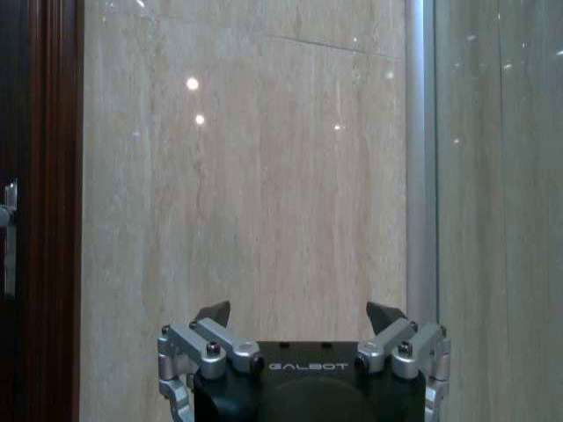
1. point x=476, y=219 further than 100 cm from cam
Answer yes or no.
no
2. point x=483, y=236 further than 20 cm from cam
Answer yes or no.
yes
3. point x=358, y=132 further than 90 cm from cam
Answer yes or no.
no
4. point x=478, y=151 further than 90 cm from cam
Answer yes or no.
no
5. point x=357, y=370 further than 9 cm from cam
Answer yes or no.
yes
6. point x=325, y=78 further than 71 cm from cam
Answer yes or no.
no
